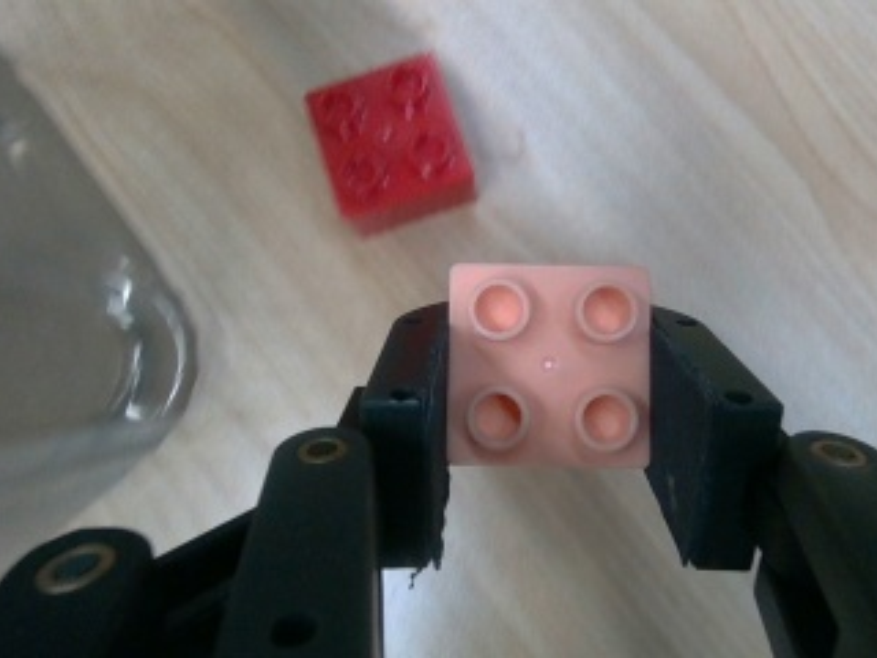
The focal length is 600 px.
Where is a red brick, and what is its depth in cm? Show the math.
Pixel: (393, 135)
Endpoints: (366, 71), (417, 219)
Size in the image = √((417 − 366)² + (219 − 71)²) = 157 px
Physical size ≈ 3.5 cm
Depth = focal length × physical size / size in the image = 600 × 3.5 / 157 = 13.4 cm
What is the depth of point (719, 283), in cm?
14.7
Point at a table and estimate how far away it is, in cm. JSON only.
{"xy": [793, 165], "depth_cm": 14.9}
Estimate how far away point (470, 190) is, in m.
0.14
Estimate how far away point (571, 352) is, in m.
0.10
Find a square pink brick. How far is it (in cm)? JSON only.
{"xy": [552, 366], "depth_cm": 10.2}
